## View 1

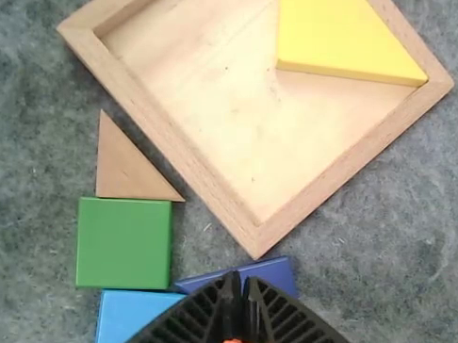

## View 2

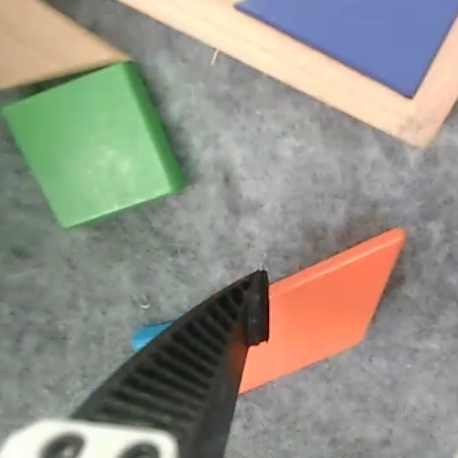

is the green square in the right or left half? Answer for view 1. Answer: left
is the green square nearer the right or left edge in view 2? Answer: left
